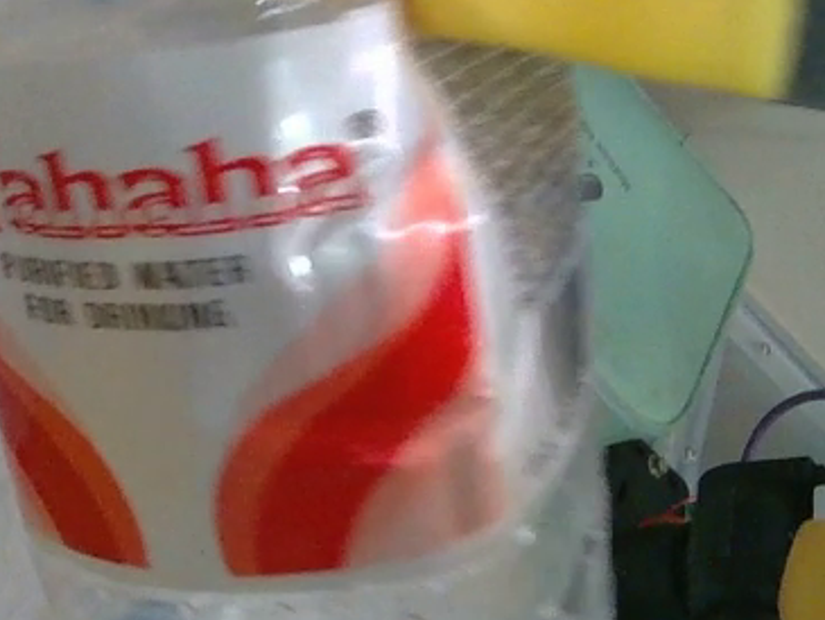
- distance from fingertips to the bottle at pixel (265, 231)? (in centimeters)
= 4.3
